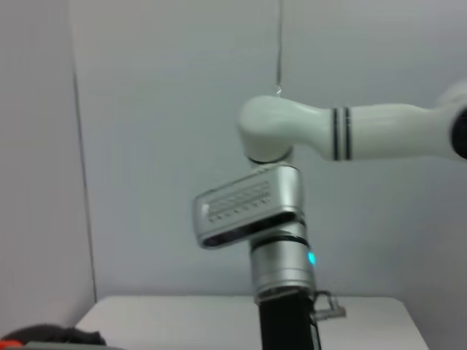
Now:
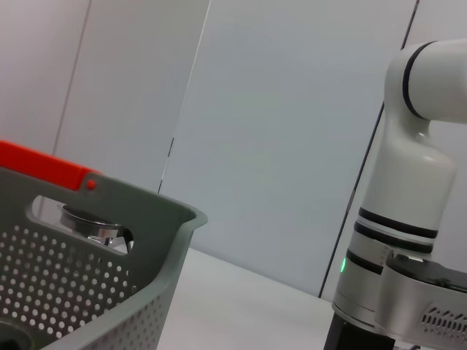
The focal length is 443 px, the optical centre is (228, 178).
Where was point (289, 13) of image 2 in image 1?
[155, 35]
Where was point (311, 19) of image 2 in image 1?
[179, 35]
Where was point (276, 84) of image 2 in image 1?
[169, 110]
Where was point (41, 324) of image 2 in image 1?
out of view
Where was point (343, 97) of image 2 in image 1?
[238, 103]
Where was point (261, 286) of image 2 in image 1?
[227, 312]
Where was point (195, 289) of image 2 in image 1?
out of view
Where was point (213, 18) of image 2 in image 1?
[80, 62]
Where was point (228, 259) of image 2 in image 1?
[187, 292]
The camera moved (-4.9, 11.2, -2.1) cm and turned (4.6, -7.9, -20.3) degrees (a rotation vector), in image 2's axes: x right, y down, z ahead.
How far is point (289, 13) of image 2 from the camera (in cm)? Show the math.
Match in image 1: (155, 35)
Lens distortion: small
Corrected for the turn = (155, 35) rotated by (-4.6, 7.9, 20.3) degrees = (263, 68)
Disparity in y = 68 - 13 = 55 px
Pixels from centre = 68 - 178 = -110 px
Depth = (focal length · move down - pixels from centre · move ahead) / disparity = (443 · 11.2 - (-110) · (-2.1)) / 55 = (4961.6 - 231) / 55 = 4730.6 / 55 = 86.0 cm
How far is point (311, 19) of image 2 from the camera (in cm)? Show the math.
Match in image 1: (179, 35)
Lens distortion: small
Corrected for the turn = (179, 35) rotated by (-4.6, 7.9, 20.3) degrees = (285, 75)
Disparity in y = 75 - 19 = 56 px
Pixels from centre = 75 - 178 = -103 px
Depth = (focal length · move down - pixels from centre · move ahead) / disparity = (443 · 11.2 - (-103) · (-2.1)) / 56 = (4961.6 - 216.3) / 56 = 4745.3 / 56 = 84.7 cm
